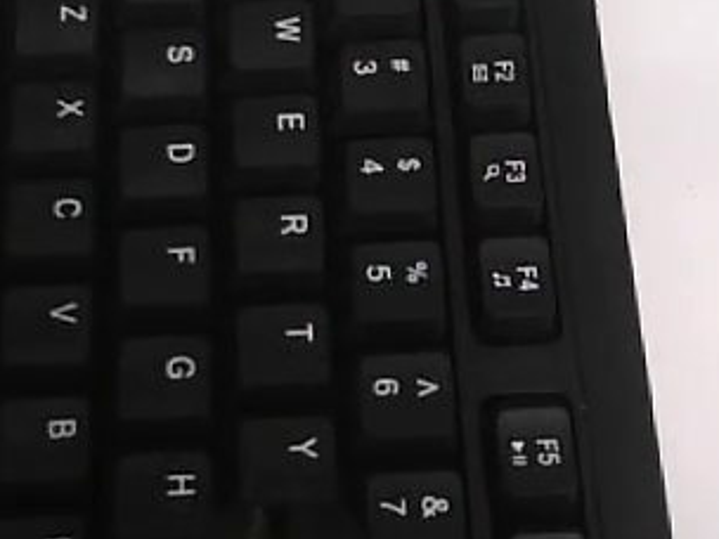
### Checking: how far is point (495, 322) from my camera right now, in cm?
roughly 18.6 cm

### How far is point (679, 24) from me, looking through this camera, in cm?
roughly 23.7 cm

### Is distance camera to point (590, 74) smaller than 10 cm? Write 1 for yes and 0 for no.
0

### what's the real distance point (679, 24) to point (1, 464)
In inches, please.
roughly 6.1 in

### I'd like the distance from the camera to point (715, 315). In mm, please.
roughly 215 mm

